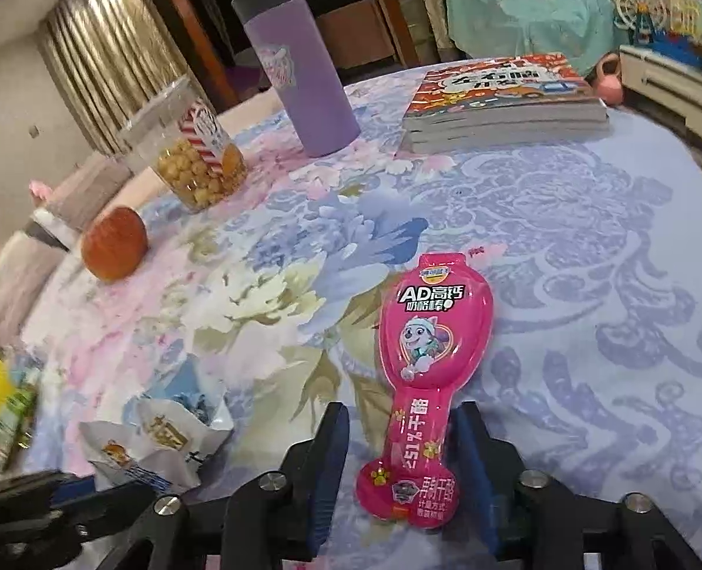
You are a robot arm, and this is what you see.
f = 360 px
> I need to know if the floral counter @ (595, 281) is closer than 0.2 metres to the camera. Answer yes or no.
yes
> Find the depth of the apple @ (115, 251). (in m) A rough figure will do.
roughly 0.35 metres
> Estimate the camera's range to the spot at pixel (585, 431). (in m) A rough figure will do.
roughly 0.09 metres
> Between the spot at pixel (365, 67) and the pink wrapper @ (425, 368), which is further from where the shot was taken?
the spot at pixel (365, 67)
> distance from camera to the spot at pixel (212, 448), in m? A rough figure will do.
roughly 0.13 metres
> Need the closer of the spot at pixel (335, 267) and the spot at pixel (266, 120) to the camera.
the spot at pixel (335, 267)
> Of the spot at pixel (454, 198) and the spot at pixel (437, 297), which sits deeper in the scene?
the spot at pixel (454, 198)
